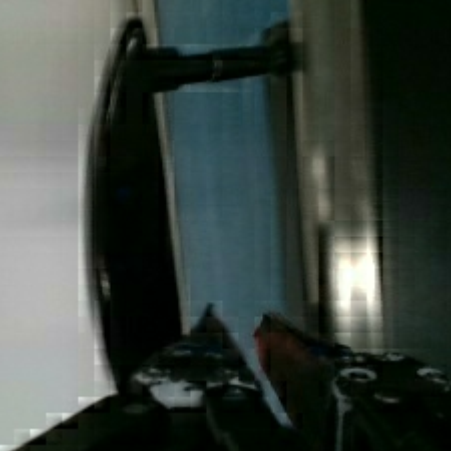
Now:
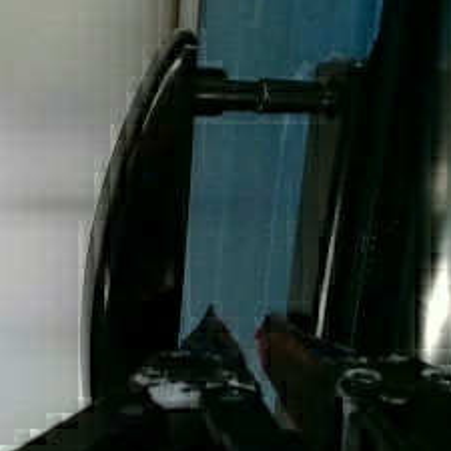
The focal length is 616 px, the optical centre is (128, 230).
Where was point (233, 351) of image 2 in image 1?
on the gripper
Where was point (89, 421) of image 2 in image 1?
on the gripper
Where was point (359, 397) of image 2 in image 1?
on the gripper
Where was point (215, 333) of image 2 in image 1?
on the gripper
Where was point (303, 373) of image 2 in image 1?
on the gripper
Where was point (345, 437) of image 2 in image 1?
on the gripper
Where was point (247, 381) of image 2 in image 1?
on the gripper
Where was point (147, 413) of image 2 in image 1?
on the gripper
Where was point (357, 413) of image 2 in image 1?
on the gripper
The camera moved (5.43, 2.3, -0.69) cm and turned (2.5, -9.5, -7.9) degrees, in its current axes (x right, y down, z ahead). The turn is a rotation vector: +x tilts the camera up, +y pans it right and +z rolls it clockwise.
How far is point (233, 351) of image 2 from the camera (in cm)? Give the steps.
In image 1: it moves with the camera, so can't triangulate
Depth by eye: about 13.9 cm
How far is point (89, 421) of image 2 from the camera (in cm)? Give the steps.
In image 1: it moves with the camera, so can't triangulate
Depth by eye: about 10.3 cm
